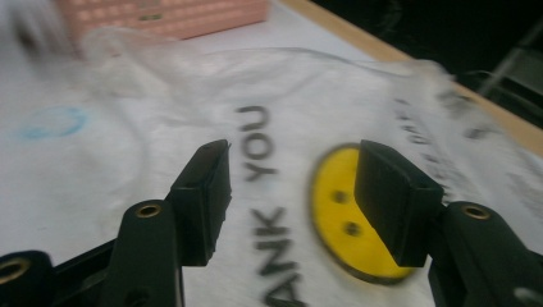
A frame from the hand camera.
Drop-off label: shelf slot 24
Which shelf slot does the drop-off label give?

Slot 24

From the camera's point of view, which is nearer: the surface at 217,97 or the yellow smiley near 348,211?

yellow smiley near 348,211

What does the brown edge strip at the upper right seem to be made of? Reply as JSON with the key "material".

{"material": "wood"}

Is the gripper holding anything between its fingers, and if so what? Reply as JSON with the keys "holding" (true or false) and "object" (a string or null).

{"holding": false, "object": null}

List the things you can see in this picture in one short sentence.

There is a whitish plastic bag with a yellow smiley and THANK YOU print, part of a pinkish-orange basket-like object, a light surface with a brown edge, and two black gripper fingers.

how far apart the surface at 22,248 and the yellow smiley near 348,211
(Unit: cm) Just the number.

23.5

